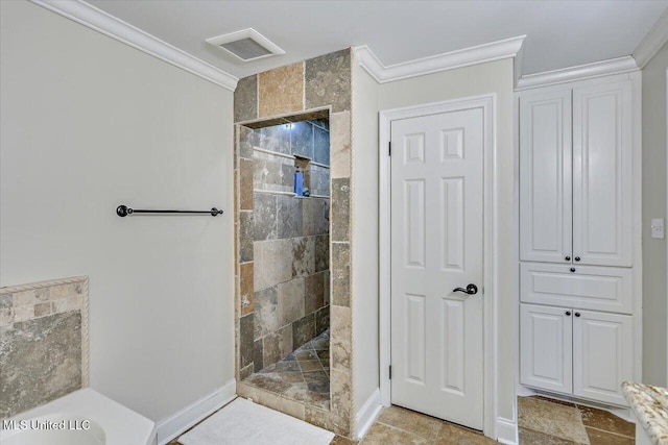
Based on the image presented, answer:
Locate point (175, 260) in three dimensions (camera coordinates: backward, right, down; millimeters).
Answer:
(-2072, -944, 224)

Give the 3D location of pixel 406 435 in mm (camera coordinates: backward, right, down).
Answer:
(-2068, 432, 1268)

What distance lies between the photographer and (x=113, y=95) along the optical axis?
175cm

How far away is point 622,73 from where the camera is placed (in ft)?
7.13

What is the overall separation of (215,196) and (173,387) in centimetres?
120

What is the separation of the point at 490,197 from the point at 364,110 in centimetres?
91

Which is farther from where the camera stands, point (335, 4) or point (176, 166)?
point (176, 166)

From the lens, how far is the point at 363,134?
2154mm

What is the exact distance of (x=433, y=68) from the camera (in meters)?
2.13

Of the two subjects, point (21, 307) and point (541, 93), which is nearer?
point (21, 307)

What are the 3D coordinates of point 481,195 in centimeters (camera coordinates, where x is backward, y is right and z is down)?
(-205, 87, -16)

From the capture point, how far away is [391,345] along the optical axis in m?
2.37

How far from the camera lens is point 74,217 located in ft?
5.24

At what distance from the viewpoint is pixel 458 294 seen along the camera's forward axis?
2.14 meters

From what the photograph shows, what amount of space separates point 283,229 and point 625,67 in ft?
8.56

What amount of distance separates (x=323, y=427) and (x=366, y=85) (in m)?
2.14

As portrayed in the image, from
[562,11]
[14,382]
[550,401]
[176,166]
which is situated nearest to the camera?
[14,382]

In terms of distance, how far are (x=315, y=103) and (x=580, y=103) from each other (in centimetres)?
175

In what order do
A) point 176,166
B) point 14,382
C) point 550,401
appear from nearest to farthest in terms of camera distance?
point 14,382
point 176,166
point 550,401

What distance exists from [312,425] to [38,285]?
1650 mm

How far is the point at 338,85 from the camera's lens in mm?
2037

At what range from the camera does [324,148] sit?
3.58 metres

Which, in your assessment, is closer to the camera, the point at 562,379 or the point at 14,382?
the point at 14,382
